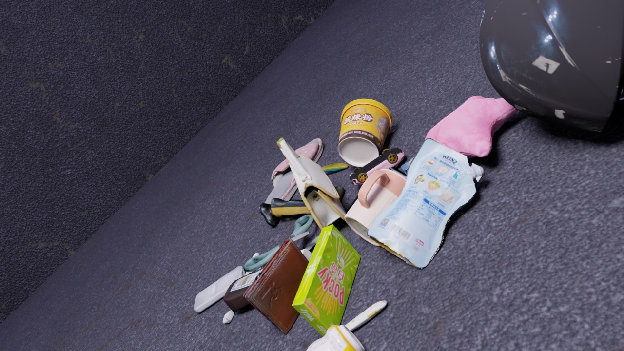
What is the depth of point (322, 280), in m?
0.684
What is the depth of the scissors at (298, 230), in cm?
90.9
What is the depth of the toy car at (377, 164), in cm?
91.4
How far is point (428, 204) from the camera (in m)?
0.666
